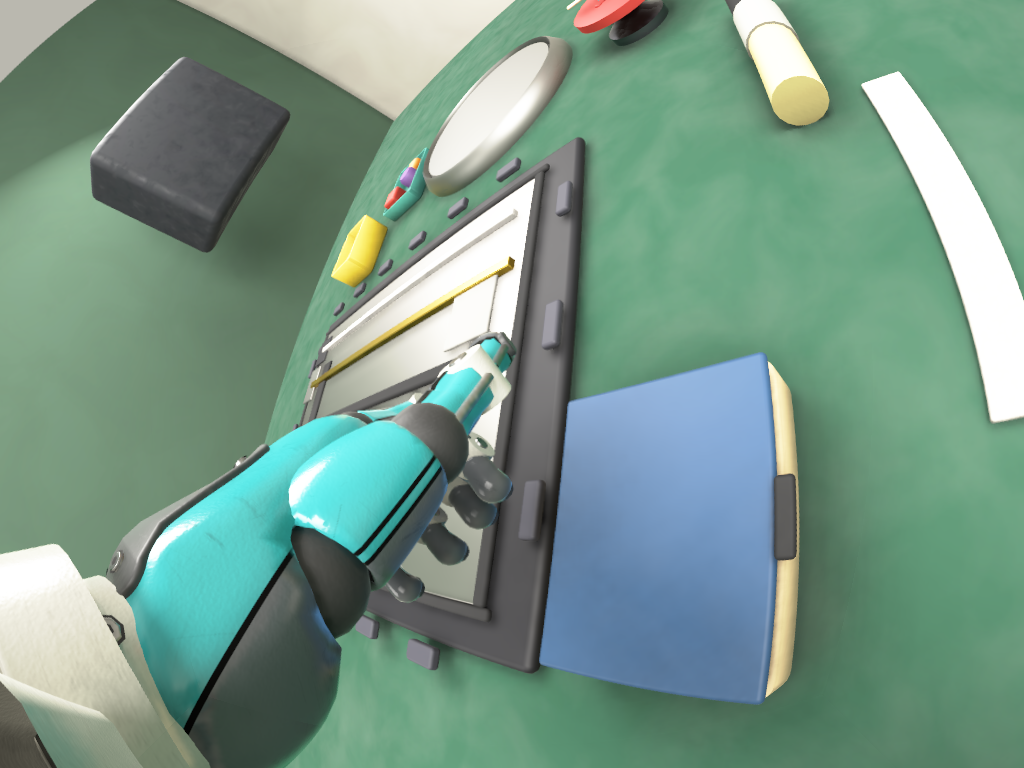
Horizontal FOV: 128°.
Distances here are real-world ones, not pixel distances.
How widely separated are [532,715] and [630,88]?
0.378m

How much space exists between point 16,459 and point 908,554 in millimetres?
1736

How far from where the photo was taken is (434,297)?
13.59 inches

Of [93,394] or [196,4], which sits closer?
[93,394]

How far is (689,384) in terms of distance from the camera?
0.136m

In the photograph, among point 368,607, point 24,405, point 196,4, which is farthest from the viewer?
point 196,4

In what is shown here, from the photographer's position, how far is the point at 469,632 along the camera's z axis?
191mm

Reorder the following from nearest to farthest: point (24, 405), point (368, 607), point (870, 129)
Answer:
point (870, 129), point (368, 607), point (24, 405)

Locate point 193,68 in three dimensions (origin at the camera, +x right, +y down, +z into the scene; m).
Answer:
(-0.968, -0.959, 0.922)

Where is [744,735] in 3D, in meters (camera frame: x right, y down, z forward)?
(0.071, 0.107, 0.099)

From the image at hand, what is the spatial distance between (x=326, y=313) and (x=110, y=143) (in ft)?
2.990

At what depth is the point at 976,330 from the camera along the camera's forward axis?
86mm

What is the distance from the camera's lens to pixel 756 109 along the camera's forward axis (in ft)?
0.599

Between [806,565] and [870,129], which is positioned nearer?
[806,565]

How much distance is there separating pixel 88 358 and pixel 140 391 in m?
0.218

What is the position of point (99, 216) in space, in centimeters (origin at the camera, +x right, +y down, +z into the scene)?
(-143.0, -58.1, 106.0)

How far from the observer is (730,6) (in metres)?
0.190

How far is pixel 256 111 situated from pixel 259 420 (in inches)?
39.64

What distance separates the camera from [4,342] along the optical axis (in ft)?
2.581

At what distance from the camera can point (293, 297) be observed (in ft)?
5.147

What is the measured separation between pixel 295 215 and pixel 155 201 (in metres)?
0.769

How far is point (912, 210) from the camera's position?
0.368 ft

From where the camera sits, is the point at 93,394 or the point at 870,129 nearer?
the point at 870,129
